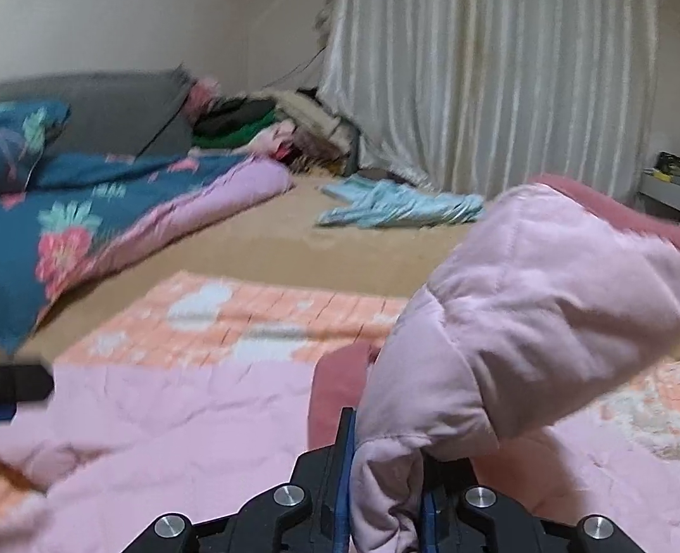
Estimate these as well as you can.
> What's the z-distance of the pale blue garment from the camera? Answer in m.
~1.05 meters
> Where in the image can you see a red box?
This photo doesn't show any red box.
